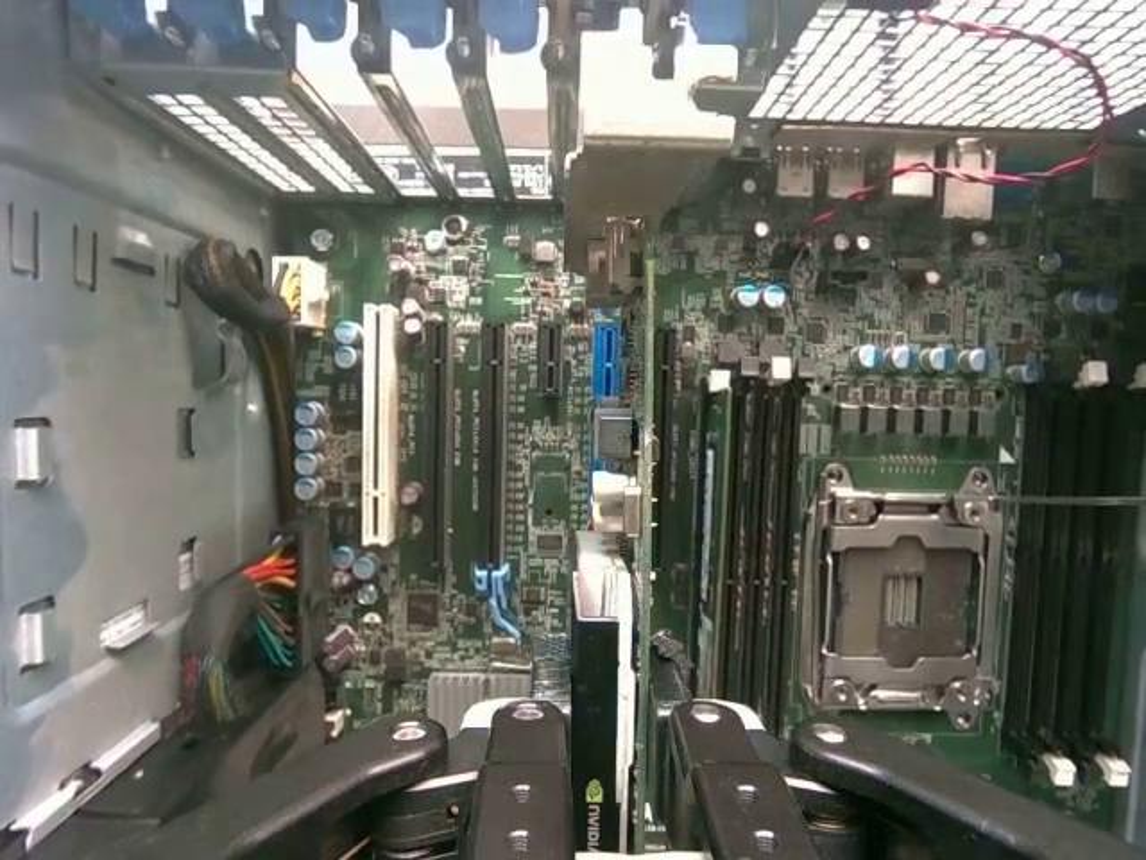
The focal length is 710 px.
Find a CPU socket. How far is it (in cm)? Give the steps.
Location: (901, 565)
Endpoints: (895, 707), (904, 493)
Apparent size = sqrt((904 - 895)**2 + (707 - 493)**2) = 214 px
True size ~ 8.3 cm
Distance from the camera = focal length * true size / apparent size = 710 * 8.3 / 214 = 27.5 cm
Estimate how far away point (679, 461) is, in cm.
26.4
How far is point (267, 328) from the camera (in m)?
0.211
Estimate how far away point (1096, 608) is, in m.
0.269
